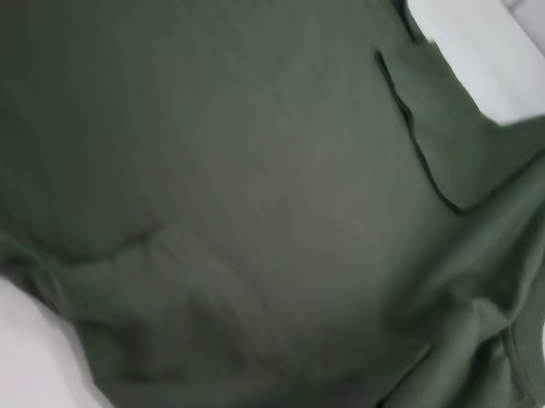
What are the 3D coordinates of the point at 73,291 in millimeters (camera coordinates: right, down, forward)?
(-88, 39, 238)

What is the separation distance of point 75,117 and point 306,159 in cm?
16.1

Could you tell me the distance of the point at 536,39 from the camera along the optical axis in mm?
774

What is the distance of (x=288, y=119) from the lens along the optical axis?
0.386 meters

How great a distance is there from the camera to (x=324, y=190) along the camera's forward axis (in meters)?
0.371

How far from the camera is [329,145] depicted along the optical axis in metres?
0.399

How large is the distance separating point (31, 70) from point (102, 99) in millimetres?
39

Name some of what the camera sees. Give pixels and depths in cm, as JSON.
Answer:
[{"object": "shirt", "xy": [256, 204], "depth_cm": 33.0}]

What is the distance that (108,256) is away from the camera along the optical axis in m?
0.255

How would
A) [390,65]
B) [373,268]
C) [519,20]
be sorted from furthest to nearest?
[519,20]
[390,65]
[373,268]

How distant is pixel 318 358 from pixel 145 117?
0.577ft

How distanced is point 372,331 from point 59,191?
20.7cm

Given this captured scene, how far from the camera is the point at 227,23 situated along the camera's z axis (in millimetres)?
401

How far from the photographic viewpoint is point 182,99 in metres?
0.338

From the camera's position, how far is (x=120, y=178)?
0.934ft

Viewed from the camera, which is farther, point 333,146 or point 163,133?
point 333,146

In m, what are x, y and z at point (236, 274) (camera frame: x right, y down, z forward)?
(-0.017, 0.039, 0.295)

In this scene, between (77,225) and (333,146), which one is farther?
(333,146)
